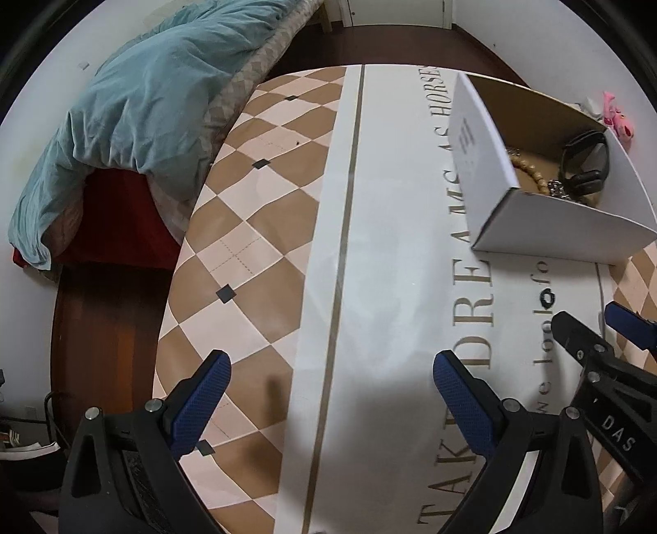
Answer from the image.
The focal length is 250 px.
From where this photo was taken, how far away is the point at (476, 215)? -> 0.138 m.
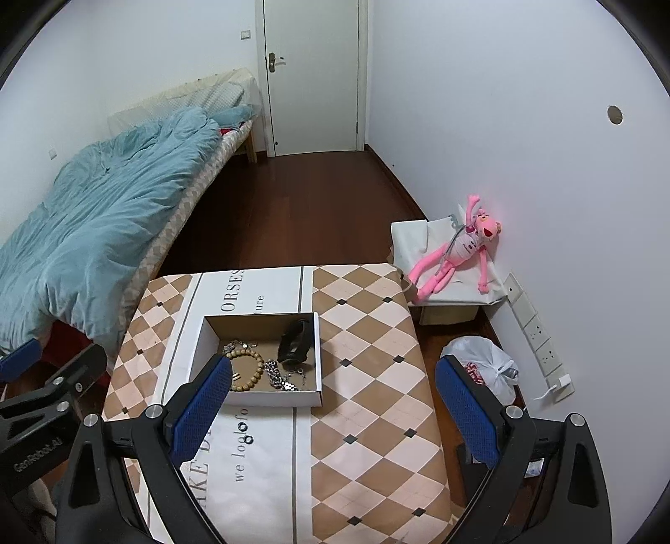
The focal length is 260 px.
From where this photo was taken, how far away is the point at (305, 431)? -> 0.315 m.
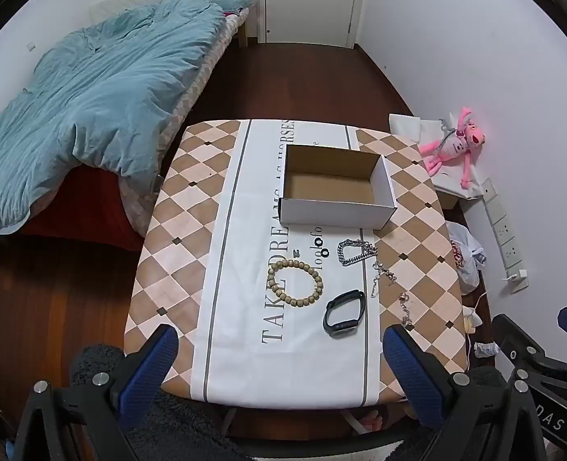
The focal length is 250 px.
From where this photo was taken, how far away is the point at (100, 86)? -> 0.392 m.
